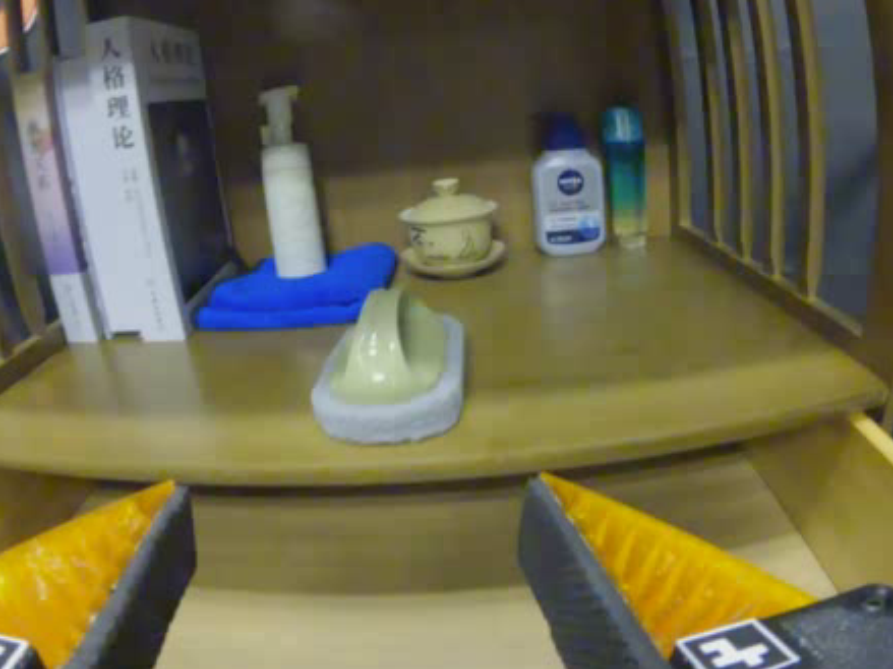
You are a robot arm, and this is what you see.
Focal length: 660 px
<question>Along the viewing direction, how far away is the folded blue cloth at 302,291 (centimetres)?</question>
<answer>~48.5 cm</answer>
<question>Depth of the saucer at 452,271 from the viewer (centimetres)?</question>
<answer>~53.2 cm</answer>
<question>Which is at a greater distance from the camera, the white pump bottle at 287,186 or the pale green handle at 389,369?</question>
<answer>the white pump bottle</answer>
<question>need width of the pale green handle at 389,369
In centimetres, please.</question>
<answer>~7.0 cm</answer>
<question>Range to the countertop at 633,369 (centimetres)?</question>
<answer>~33.2 cm</answer>
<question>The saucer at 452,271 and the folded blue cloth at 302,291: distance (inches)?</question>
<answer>~5.0 in</answer>
